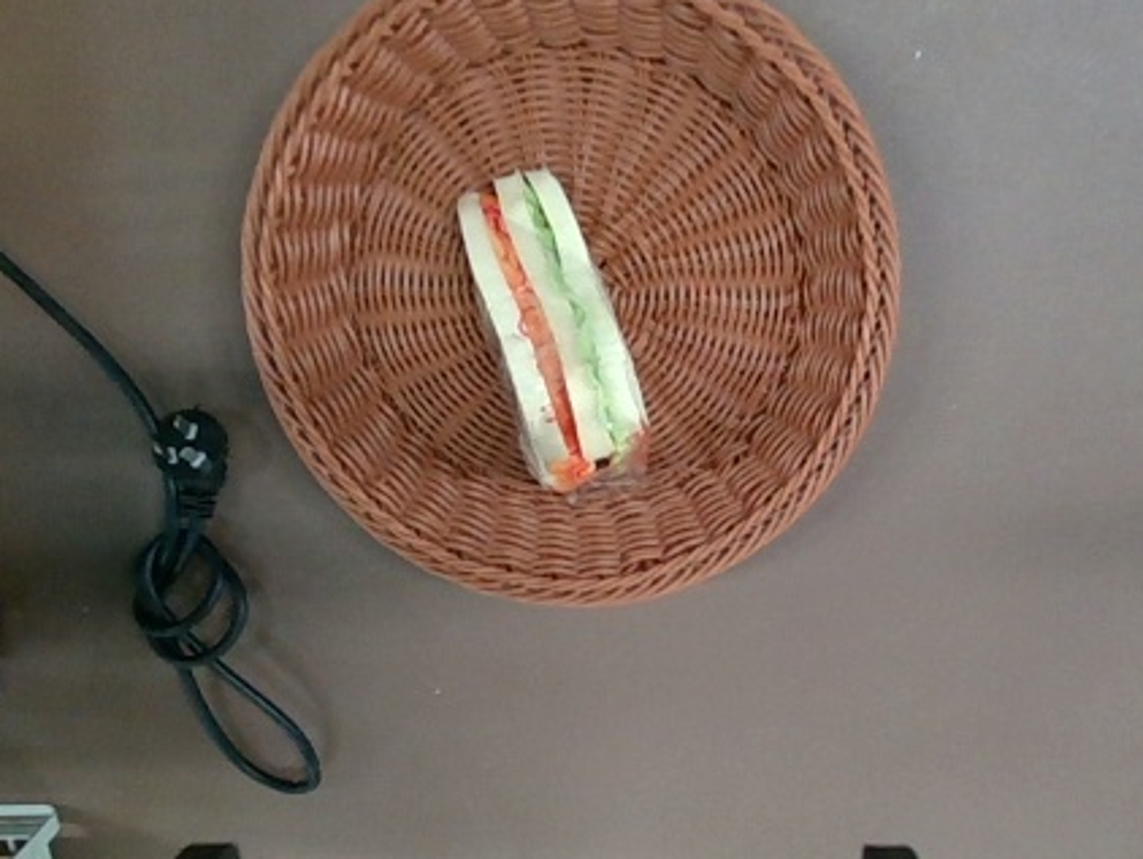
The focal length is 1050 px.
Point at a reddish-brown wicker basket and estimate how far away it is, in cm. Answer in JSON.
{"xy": [713, 153], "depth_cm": 48.6}
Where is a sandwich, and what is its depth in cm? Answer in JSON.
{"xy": [537, 283], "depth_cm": 45.1}
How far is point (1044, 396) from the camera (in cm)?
53.6
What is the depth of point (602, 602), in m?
0.515
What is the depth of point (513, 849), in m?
0.628
